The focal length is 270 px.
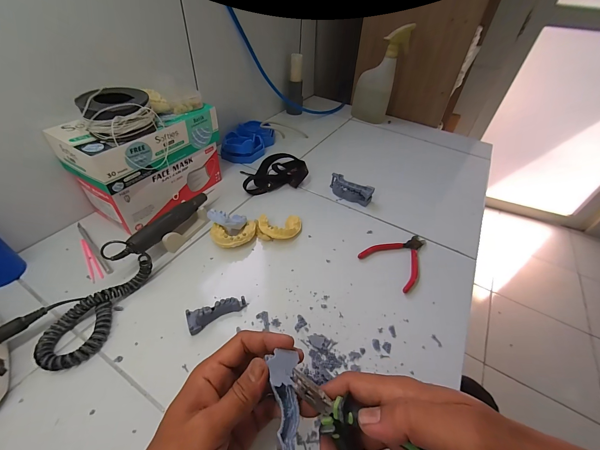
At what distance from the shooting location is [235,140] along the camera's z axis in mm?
610

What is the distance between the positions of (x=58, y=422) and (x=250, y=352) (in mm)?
197

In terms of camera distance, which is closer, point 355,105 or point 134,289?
point 134,289

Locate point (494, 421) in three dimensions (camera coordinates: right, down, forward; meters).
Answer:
(0.123, 0.124, 0.168)

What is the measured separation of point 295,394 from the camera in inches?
8.76

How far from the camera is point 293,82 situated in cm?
74.6

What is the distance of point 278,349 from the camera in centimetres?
24.3

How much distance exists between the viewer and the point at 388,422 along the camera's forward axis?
6.88 inches

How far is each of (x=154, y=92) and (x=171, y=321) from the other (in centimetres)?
35.2

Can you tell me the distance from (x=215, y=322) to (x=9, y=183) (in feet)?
1.208

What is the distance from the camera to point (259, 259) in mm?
408

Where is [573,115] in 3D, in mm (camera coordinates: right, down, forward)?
(1256, -504, 1226)

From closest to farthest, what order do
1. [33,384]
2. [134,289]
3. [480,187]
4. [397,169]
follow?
[33,384], [134,289], [480,187], [397,169]

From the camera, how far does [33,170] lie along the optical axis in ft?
1.359

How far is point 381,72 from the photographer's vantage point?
0.703 m

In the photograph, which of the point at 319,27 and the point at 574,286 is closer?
the point at 319,27

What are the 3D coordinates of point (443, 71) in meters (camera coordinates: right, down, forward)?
(0.378, -0.404, 0.701)

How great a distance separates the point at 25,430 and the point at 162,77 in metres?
0.567

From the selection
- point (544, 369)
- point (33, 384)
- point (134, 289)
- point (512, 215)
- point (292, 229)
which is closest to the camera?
point (33, 384)

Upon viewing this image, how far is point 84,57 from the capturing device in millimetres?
443

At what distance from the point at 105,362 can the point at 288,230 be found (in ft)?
0.907

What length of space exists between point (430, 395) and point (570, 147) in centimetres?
170.8
